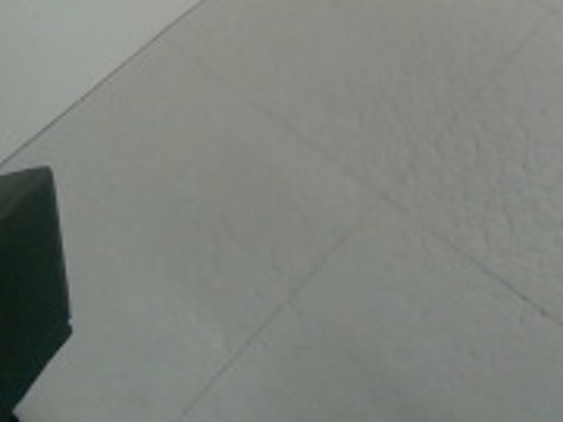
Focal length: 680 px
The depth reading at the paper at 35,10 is 25.1 cm.
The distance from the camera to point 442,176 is 19.9 cm.
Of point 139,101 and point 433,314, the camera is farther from point 139,101.
